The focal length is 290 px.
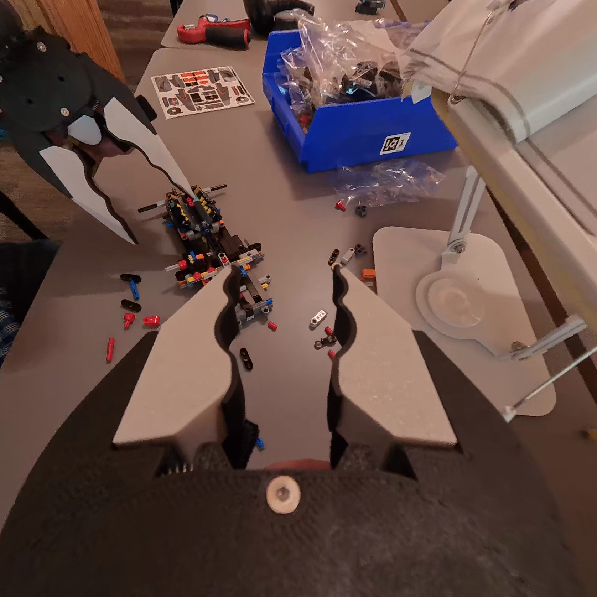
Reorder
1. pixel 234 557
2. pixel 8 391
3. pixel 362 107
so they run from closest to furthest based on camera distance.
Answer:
1. pixel 234 557
2. pixel 8 391
3. pixel 362 107

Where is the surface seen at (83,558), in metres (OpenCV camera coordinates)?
(-0.032, 0.038, 0.041)

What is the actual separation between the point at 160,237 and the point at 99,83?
161 millimetres

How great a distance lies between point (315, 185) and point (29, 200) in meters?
1.65

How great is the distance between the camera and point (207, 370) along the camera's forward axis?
0.252 feet

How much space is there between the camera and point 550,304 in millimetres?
351

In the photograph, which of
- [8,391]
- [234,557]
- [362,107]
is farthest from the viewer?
[362,107]

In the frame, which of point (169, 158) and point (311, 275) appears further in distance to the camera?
point (311, 275)

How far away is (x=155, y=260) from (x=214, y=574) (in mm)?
349

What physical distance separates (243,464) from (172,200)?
298 millimetres

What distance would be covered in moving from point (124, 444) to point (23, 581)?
22 millimetres

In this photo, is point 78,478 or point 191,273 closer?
point 78,478

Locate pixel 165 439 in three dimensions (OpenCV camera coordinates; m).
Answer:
(-0.029, 0.030, 0.061)

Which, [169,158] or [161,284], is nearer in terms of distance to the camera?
[169,158]

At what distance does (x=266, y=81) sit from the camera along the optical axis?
458mm

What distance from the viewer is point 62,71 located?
0.715 ft

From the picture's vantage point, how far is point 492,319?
12.89 inches

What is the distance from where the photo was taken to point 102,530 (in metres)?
0.04

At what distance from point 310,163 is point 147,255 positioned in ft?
0.84

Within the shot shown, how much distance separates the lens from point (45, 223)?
1278 millimetres

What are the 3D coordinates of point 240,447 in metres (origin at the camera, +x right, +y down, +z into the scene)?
(-0.051, 0.129, 0.250)

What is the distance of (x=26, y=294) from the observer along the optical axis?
384 mm

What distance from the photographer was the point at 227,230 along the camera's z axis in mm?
370
